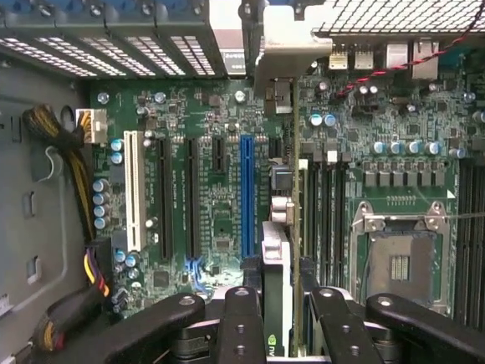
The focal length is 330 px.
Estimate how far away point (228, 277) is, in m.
0.249
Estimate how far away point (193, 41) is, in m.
0.155
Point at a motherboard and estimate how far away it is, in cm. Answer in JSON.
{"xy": [194, 166], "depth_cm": 23.6}
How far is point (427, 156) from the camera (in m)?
0.246
